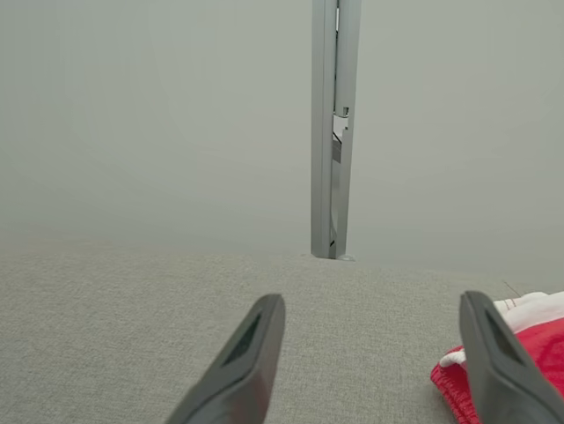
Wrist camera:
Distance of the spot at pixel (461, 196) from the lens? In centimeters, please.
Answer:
68.9 centimeters.
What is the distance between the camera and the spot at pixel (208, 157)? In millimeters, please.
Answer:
757 millimeters.
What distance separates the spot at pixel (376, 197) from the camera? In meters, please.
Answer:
0.729 meters.
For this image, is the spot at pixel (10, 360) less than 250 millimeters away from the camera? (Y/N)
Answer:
N.
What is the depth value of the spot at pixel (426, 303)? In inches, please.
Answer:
15.2 inches.
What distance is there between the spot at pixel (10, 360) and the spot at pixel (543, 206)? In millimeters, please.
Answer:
705 millimeters.
